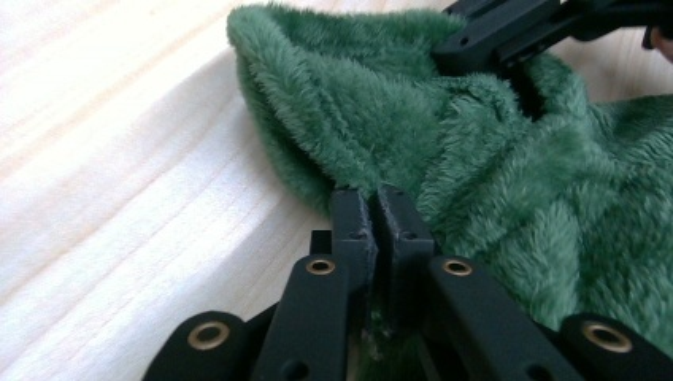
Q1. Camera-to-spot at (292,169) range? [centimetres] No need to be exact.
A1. The depth is 11 centimetres.

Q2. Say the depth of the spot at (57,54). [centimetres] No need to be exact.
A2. Depth: 13 centimetres.

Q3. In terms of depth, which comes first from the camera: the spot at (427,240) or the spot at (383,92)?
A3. Looks like the spot at (427,240).

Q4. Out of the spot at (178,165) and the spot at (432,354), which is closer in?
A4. The spot at (432,354) is closer.

